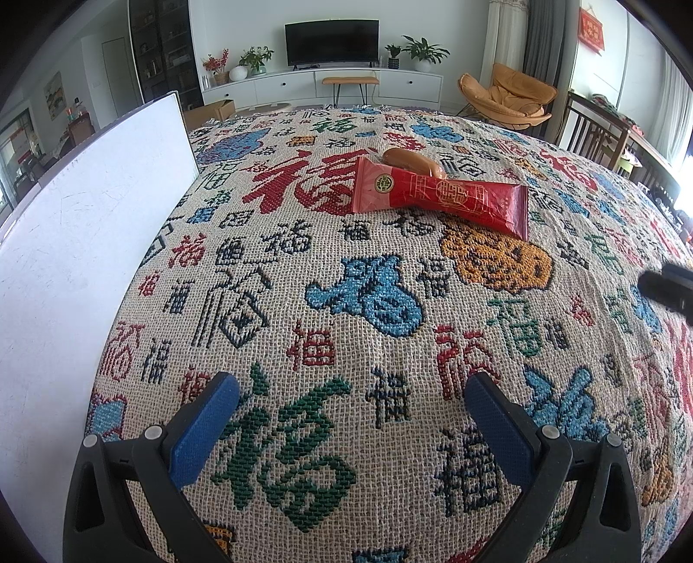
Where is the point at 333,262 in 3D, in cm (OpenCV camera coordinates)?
(-0.9, -2.0, 14.7)

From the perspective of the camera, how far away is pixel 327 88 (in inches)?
72.19

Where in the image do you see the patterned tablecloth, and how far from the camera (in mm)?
(346, 303), 131 mm

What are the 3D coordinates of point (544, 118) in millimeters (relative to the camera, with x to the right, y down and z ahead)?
(1251, -1157, 1077)

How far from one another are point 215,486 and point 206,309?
90 millimetres

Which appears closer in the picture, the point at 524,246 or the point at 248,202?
the point at 524,246

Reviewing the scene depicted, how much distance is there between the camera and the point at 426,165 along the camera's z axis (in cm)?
18.8

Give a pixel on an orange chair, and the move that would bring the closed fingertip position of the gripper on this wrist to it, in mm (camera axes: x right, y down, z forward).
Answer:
(506, 98), offset (1161, -1519, 1176)

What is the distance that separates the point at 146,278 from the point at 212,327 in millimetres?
78

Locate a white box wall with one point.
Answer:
(86, 260)

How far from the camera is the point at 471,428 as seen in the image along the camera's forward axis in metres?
0.094

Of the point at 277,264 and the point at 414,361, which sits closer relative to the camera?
the point at 414,361

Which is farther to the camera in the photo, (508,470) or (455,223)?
(455,223)

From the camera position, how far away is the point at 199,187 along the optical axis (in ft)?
0.681

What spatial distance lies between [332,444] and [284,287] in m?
0.081

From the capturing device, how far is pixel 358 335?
12.1cm

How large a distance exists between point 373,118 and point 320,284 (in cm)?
29.9

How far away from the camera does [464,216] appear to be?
16.3 centimetres

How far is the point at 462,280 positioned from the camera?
0.140 m

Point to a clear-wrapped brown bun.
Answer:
[411,161]

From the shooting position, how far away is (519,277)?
5.55 inches

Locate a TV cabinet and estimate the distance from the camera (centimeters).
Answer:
(289, 87), 181.5 centimeters

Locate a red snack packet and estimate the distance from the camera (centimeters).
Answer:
(441,200), 15.6 centimeters
